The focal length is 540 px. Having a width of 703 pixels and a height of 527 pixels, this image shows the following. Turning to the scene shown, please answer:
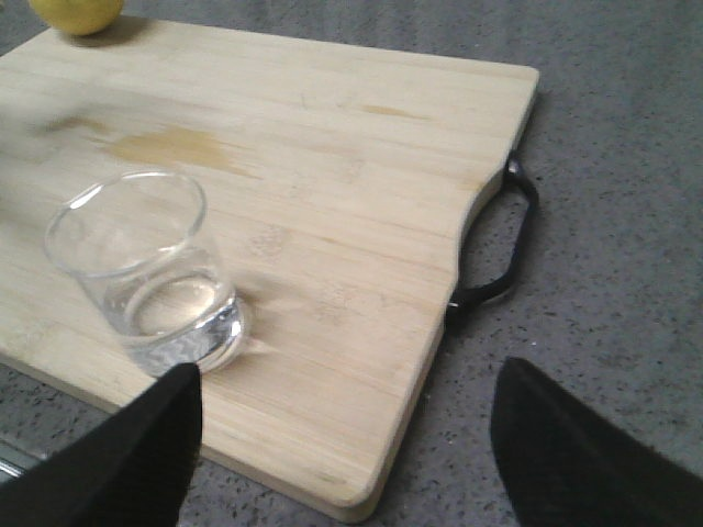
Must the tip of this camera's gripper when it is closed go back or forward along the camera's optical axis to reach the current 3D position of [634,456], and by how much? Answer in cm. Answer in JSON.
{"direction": "back", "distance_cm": 3.9}

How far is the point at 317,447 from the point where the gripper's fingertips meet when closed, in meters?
0.065

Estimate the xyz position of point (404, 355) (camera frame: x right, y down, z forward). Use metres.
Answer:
(0.018, 0.037, 0.194)

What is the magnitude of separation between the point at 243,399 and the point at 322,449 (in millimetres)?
34

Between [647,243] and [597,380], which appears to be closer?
[597,380]

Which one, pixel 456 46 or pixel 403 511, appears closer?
pixel 403 511

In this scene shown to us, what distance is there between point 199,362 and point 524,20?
1.176 feet

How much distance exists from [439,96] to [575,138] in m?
0.080

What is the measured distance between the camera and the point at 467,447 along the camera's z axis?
7.41 inches

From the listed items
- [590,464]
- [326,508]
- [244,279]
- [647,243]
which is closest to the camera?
[590,464]

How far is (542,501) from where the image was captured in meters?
0.095

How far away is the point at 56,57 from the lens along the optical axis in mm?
389

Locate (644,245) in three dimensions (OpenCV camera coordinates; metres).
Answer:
(0.131, -0.003, 0.246)

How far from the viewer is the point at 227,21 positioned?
0.456m

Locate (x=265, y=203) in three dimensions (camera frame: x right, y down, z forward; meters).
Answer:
(-0.044, -0.023, 0.260)

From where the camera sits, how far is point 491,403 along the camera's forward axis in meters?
0.199

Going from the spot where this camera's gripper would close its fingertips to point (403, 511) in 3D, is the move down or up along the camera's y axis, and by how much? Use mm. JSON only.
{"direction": "down", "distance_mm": 52}

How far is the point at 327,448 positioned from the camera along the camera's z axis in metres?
0.172

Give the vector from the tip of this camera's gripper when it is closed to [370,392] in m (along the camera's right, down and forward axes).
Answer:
(0.005, 0.017, 0.068)

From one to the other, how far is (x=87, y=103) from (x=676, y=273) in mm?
341

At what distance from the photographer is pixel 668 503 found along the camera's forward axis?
66 mm

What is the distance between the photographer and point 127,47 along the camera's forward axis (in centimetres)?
39.2

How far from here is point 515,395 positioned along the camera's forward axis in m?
0.106

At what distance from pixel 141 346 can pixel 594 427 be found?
15.2cm

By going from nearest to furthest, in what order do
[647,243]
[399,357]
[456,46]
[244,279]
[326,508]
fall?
1. [326,508]
2. [399,357]
3. [244,279]
4. [647,243]
5. [456,46]

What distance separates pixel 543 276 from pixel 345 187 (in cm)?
10.1

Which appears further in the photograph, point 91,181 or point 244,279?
point 91,181
